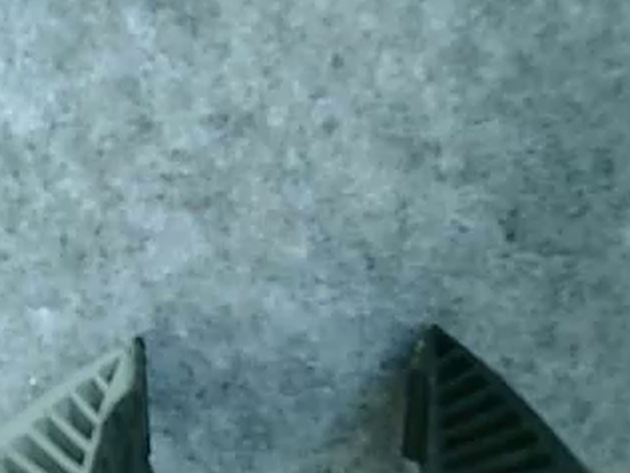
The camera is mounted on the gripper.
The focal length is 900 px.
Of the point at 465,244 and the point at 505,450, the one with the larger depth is the point at 465,244.
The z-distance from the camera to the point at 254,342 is 12.5 cm.
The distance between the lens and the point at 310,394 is 12.8 cm.
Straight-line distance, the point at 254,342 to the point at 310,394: 1.1 cm.
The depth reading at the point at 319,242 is 12.2 cm.
